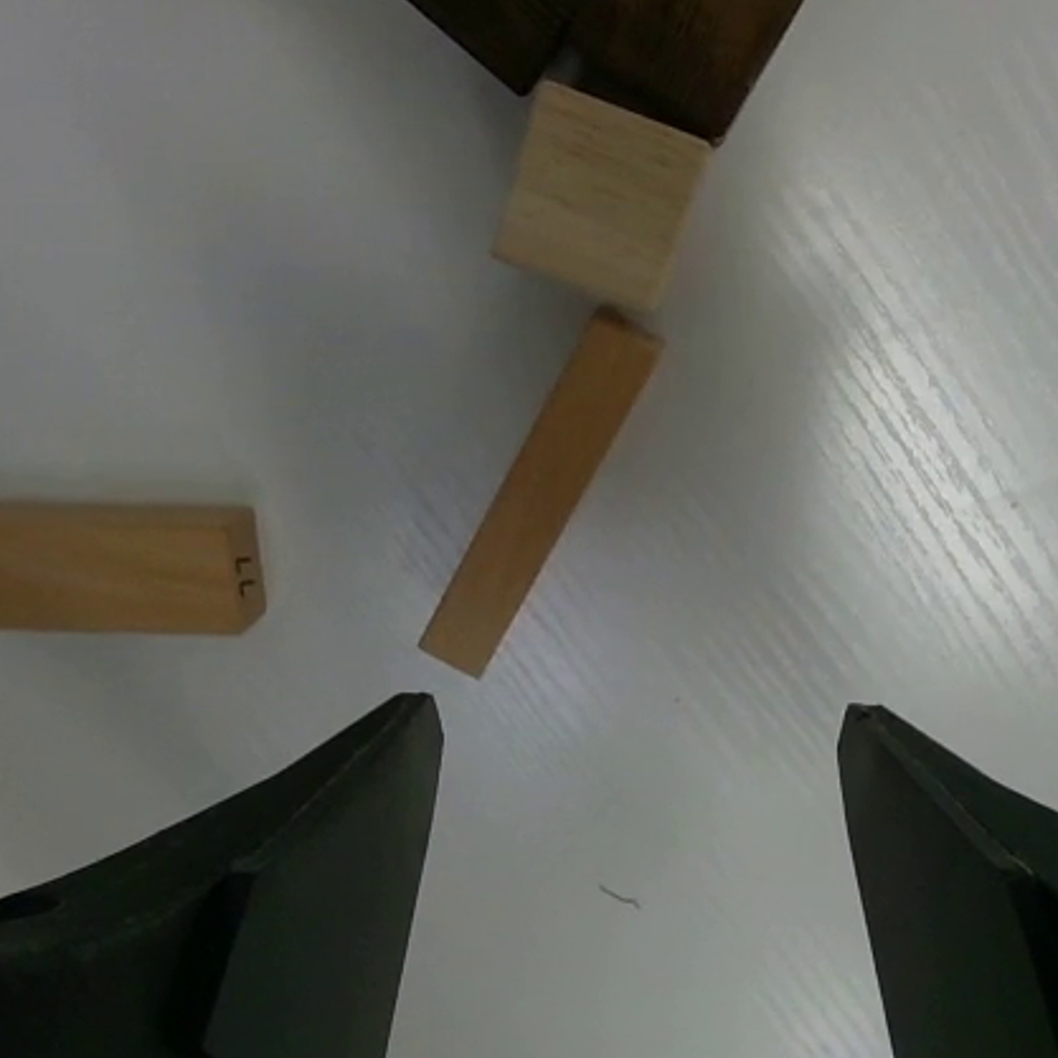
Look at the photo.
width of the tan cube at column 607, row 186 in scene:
2.7 cm.
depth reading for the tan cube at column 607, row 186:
16.1 cm.
